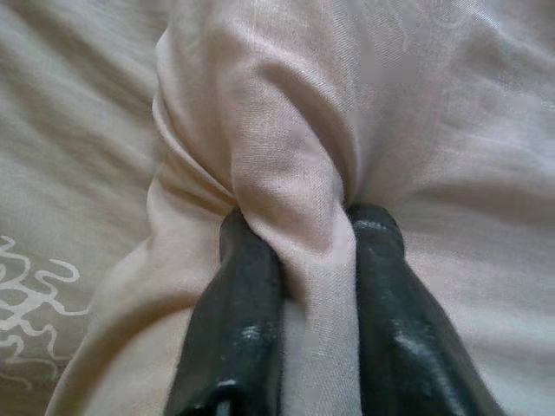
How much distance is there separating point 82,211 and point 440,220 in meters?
0.125

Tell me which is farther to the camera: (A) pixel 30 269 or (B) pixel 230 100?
(A) pixel 30 269

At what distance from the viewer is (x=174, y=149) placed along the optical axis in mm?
109

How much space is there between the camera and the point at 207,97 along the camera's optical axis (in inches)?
3.43

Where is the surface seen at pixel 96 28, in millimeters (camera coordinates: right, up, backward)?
(-76, 74, -141)

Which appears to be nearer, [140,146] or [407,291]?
[407,291]

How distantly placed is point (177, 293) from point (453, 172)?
81mm

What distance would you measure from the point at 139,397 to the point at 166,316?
1.9 cm

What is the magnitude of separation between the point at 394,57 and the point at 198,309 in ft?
0.231

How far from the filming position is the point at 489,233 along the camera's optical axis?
0.104 meters

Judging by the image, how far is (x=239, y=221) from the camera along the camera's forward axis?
78mm

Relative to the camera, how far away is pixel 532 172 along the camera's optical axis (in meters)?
0.097

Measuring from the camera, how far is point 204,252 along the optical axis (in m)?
0.095

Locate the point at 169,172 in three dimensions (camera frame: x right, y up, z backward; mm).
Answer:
(-39, 12, -121)

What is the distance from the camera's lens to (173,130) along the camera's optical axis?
11.2cm

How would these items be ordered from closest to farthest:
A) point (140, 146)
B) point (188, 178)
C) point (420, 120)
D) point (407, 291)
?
point (407, 291)
point (420, 120)
point (188, 178)
point (140, 146)

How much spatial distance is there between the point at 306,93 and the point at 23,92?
0.123 m

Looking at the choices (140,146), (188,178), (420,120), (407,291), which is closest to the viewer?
(407,291)

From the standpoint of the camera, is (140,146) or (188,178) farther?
(140,146)

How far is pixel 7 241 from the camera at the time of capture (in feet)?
0.403

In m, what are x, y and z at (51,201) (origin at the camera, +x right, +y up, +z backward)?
(-0.086, 0.003, -0.129)

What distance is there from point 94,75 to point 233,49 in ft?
0.313

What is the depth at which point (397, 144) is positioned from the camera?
8.9 cm
